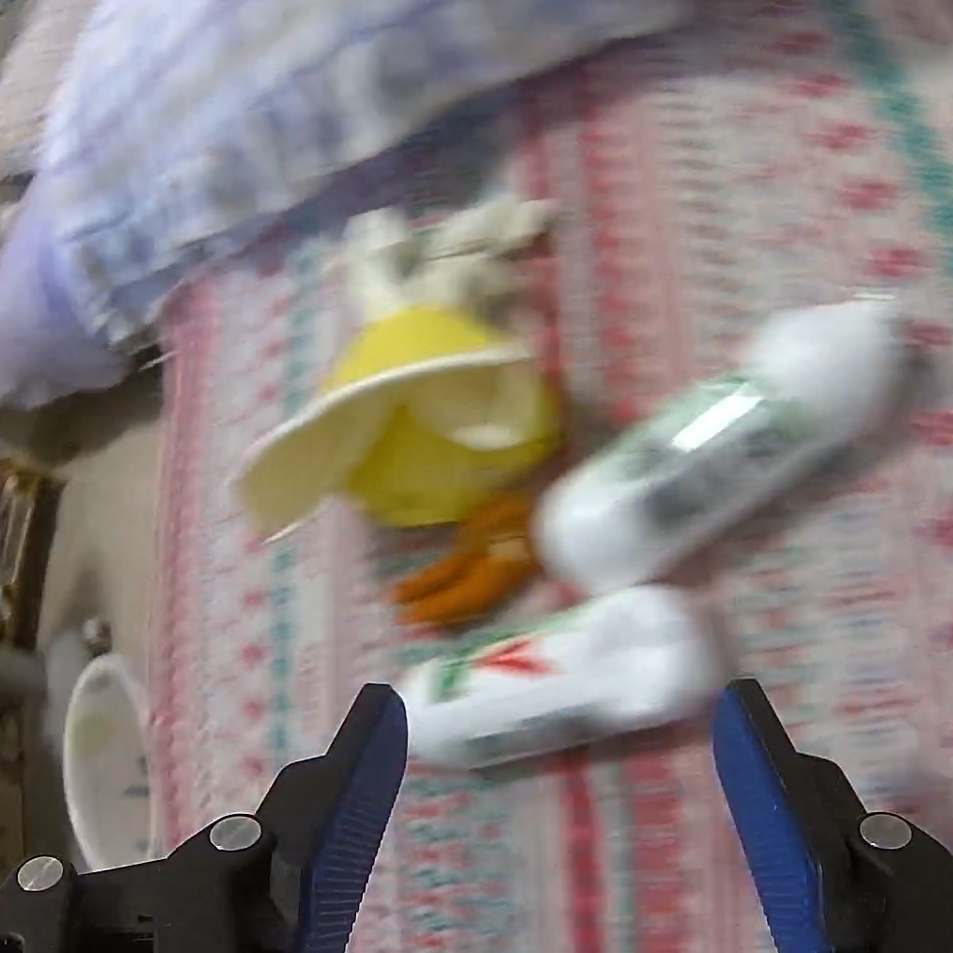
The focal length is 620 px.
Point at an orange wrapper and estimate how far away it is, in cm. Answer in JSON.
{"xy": [466, 582], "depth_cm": 21.1}
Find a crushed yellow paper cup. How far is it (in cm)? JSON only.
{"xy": [419, 431], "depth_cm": 18.5}
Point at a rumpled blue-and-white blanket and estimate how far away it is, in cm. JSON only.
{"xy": [335, 37], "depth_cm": 19.7}
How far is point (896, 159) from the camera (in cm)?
15.9
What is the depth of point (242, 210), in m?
0.291
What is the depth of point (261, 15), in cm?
19.7
